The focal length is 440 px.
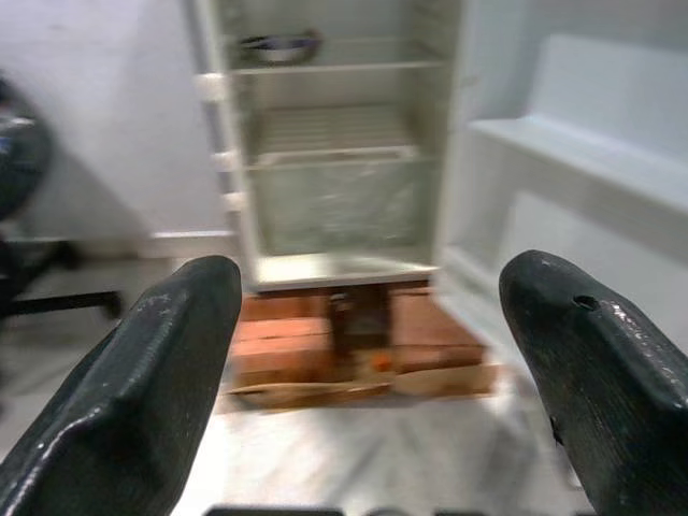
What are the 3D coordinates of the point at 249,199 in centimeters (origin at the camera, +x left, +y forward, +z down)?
(18.0, 82.4, -11.0)

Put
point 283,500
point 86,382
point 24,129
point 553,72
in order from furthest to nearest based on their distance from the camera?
point 24,129, point 283,500, point 553,72, point 86,382

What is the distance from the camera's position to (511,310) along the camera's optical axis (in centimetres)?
9.6

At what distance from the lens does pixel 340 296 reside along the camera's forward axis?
985 mm

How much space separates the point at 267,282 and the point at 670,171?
0.707 meters

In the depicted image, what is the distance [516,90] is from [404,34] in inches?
18.17

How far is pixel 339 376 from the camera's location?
0.997 meters

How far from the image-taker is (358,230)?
3.201ft

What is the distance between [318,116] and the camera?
0.986 metres

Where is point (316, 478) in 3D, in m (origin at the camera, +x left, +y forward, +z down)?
(0.056, 0.841, 0.426)

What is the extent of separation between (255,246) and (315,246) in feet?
0.520

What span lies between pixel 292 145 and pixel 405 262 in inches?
13.59

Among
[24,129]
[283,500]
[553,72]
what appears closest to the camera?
[553,72]

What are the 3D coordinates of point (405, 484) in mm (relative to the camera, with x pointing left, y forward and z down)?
(-115, 834, 434)

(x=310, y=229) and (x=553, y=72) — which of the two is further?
(x=310, y=229)

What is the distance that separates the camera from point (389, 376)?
993 mm

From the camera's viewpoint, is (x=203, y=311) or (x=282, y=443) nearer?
(x=203, y=311)

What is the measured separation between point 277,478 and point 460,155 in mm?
682

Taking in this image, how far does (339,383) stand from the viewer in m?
0.980

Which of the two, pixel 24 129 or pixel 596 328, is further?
pixel 24 129

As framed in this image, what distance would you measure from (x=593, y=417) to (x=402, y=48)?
3.398ft

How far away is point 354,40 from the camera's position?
962 mm

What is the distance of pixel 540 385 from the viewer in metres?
0.087
